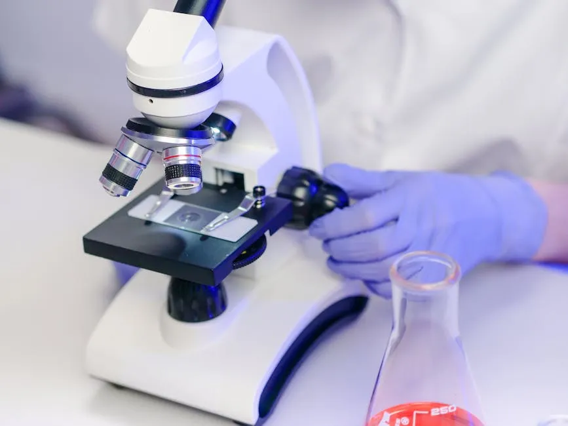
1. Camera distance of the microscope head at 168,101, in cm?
68.3
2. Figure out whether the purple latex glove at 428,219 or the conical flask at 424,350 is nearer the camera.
conical flask
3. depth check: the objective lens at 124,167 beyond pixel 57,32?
No
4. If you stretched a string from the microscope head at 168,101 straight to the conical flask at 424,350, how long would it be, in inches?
8.3
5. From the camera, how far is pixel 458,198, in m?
0.882
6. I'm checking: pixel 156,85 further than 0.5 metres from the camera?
Yes
